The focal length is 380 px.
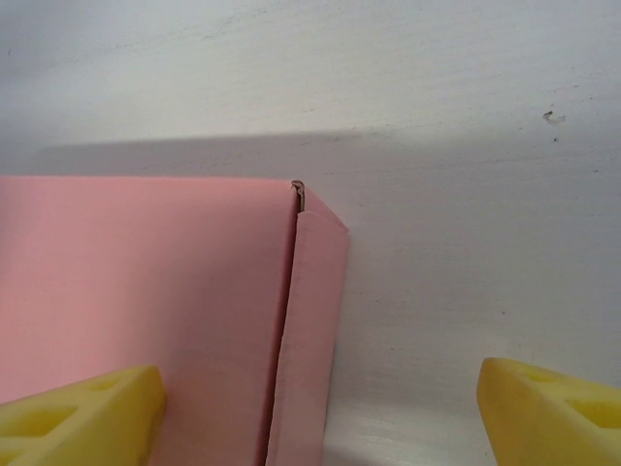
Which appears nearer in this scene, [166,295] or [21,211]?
[166,295]

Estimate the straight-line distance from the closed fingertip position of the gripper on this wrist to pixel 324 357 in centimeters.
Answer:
2.1

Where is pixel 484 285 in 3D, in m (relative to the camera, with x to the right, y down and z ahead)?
(0.050, 0.016, 0.110)

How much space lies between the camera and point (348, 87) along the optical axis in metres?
0.136

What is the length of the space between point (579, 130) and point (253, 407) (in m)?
0.117

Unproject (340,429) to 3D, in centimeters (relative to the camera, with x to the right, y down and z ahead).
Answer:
(0.9, 6.1, 11.8)

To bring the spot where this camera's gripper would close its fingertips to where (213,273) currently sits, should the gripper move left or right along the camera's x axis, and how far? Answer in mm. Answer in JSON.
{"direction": "left", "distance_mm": 26}

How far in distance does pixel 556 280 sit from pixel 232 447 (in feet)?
0.313

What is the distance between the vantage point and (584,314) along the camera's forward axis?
0.101 meters

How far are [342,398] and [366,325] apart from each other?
0.079 ft

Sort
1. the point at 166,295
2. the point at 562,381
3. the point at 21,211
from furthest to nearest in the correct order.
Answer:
1. the point at 21,211
2. the point at 166,295
3. the point at 562,381

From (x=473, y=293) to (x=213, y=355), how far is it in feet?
0.246

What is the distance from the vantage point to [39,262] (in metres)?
0.121

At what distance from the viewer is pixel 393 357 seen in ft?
0.380

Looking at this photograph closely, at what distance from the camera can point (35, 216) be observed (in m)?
0.124

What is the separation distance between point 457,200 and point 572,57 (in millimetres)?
54

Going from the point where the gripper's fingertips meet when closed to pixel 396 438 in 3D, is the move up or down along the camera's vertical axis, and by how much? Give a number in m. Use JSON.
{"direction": "down", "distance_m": 0.025}

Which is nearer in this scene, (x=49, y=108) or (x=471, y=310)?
(x=471, y=310)

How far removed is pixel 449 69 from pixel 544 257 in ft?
0.220

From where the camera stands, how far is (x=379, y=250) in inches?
4.83

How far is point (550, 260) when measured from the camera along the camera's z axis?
10.6 centimetres

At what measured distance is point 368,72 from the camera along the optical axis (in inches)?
5.30

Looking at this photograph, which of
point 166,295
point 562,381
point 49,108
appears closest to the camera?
point 562,381

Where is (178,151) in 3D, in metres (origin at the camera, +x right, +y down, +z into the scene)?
(-0.056, -0.034, 0.159)

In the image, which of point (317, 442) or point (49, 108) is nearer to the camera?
point (317, 442)

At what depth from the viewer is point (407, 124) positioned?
127 mm

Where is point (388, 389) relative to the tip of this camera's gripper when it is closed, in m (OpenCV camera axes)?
(0.022, 0.012, 0.021)
